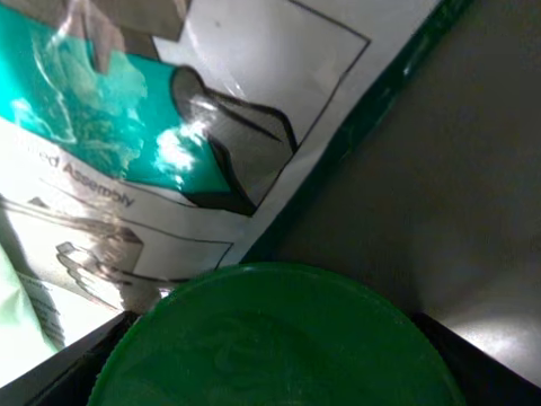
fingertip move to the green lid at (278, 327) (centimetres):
right by 0.3 / up by 2.0 / back by 1.8
